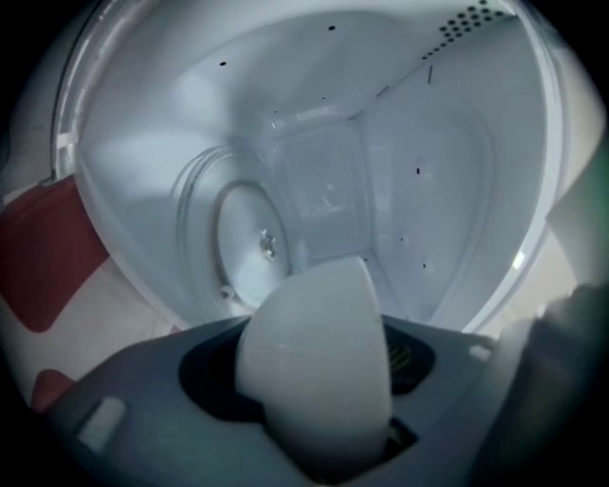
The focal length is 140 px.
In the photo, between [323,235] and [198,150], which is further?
[323,235]

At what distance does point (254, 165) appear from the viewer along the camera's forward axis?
18.3 cm

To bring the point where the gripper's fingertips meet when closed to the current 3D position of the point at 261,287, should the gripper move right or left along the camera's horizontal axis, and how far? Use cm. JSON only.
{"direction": "left", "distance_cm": 5.8}

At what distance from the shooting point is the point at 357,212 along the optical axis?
0.288m

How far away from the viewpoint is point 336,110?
0.542 feet

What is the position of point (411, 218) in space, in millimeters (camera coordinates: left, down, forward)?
(-138, -33, 163)

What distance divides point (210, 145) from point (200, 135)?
14 mm

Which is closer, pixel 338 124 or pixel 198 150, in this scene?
pixel 198 150

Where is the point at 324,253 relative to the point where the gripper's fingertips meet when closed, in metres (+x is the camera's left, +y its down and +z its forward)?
(-0.036, -0.028, 0.234)

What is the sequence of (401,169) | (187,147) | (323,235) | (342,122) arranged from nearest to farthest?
(187,147)
(401,169)
(342,122)
(323,235)

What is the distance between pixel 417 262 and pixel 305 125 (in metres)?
0.267

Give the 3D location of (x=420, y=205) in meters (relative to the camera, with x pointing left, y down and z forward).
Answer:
(-0.132, -0.043, 0.139)

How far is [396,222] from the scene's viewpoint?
0.206 meters

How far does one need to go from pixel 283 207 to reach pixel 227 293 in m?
0.198

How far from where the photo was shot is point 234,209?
0.131m

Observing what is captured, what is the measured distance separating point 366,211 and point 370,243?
0.266 ft

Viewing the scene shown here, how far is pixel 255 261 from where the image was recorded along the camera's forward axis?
15.1 cm

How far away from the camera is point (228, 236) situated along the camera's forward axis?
11.6cm

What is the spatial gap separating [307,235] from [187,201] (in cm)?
25.7

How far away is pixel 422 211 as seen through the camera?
0.452 feet

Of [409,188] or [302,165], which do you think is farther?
[302,165]

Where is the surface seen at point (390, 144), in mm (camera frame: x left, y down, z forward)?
(-108, -128, 148)

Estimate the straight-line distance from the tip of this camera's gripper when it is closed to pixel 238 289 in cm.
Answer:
6.8

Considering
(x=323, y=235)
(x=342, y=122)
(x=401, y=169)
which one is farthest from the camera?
(x=323, y=235)

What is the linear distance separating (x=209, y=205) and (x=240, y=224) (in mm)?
42

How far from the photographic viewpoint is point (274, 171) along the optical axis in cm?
24.7

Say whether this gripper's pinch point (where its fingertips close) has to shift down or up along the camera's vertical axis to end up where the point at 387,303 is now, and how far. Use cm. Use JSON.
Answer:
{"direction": "down", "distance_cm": 4.9}
